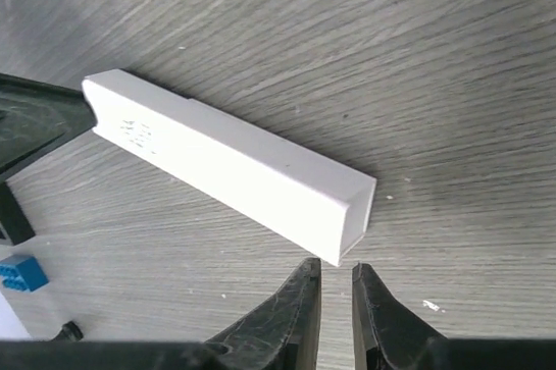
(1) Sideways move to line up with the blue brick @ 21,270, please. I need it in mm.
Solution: Something like 320 millimeters to the left.
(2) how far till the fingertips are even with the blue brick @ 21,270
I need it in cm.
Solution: 15.6 centimeters along the approach axis.
